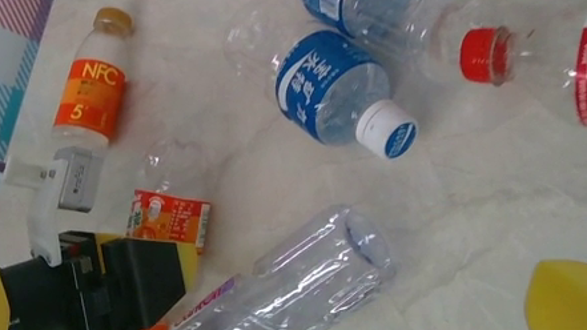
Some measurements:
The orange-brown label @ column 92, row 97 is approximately 2.3 inches in width.
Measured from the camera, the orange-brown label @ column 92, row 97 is 20.9 inches away.
